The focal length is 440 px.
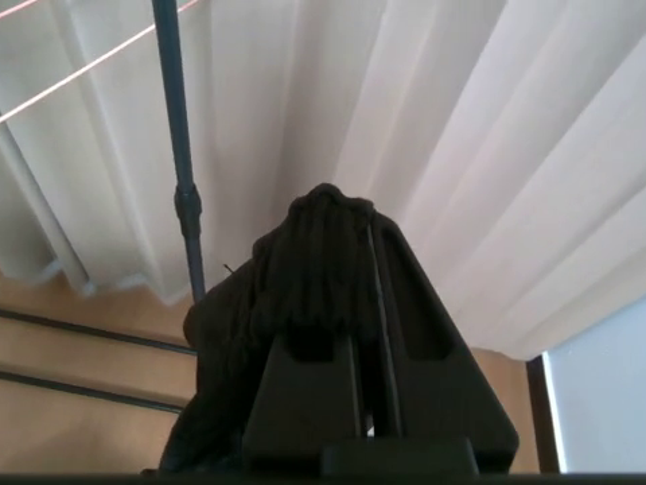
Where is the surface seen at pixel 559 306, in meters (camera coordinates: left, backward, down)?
(-0.611, -1.129, 0.165)

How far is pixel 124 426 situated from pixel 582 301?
1224 millimetres

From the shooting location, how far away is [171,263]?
47.72 inches

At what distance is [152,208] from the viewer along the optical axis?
3.321ft

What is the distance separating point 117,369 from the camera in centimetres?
121.2

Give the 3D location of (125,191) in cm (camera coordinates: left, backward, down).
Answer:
(42.6, -93.9, -10.9)

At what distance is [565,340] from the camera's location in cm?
126.3

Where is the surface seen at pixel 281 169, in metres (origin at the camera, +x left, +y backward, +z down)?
(0.088, -0.941, -0.157)

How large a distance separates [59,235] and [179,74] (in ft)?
2.854

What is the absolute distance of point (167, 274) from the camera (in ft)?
4.080

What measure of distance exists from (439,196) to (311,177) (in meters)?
0.256

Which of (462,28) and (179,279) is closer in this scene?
(462,28)

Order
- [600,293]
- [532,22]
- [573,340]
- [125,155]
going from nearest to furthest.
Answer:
[532,22], [125,155], [600,293], [573,340]

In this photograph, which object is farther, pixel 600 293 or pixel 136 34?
pixel 600 293

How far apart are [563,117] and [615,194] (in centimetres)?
22.1

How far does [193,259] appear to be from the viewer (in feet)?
2.183

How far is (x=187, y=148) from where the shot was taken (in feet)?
1.621

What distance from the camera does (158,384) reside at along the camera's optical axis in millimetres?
1210

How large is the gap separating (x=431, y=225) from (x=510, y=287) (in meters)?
0.317

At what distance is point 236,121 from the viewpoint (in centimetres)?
76.8

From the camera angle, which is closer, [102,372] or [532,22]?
[532,22]

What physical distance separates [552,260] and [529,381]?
61.6cm

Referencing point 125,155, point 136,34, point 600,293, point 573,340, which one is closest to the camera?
point 136,34
